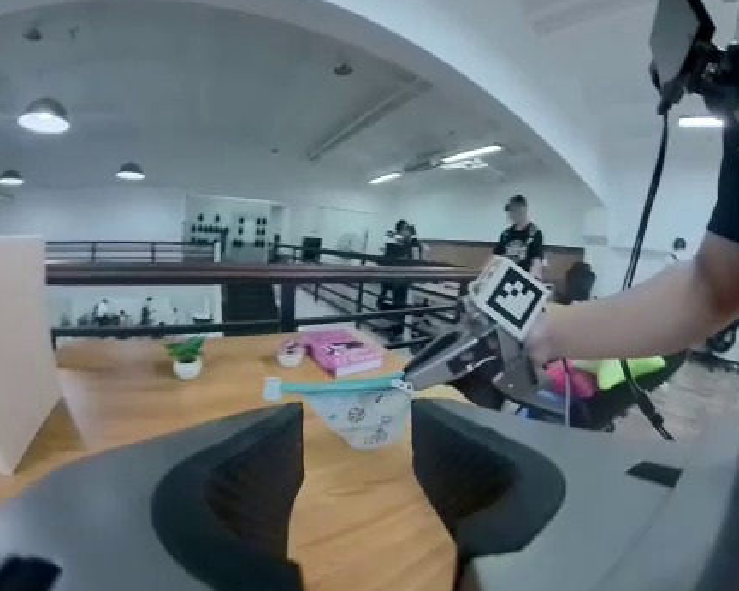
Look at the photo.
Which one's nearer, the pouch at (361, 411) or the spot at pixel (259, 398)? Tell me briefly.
The pouch at (361, 411), by the look of it.

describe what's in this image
A gripper's dark jaws face a wooden table where a second hand-held gripper with a square marker holds a zippered pouch, with a small potted plant and a pink book on the table and people by railings behind.

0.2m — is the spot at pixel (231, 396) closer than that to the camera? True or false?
false

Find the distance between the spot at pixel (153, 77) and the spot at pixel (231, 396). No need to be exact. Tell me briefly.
Best guess: 4.62m.

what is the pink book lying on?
the wooden table

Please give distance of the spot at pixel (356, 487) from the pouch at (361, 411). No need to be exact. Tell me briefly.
Roughly 0.12m in a straight line.

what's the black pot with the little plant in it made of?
The pot is white, not black, and I can't tell for sure what it's made of.

